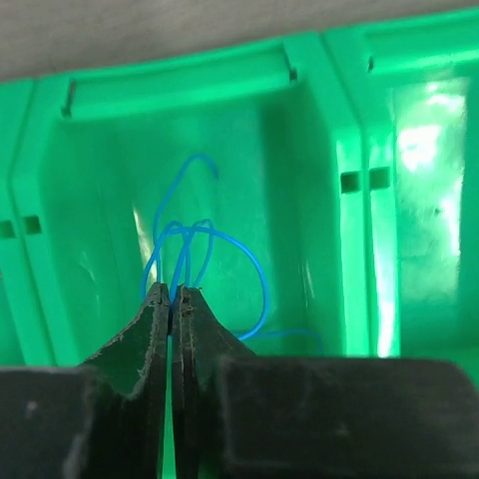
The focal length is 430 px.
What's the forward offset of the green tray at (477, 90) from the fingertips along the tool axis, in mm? about 104 mm
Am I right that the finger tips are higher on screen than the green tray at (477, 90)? no
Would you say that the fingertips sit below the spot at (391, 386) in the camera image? no
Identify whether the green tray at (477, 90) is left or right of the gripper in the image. right
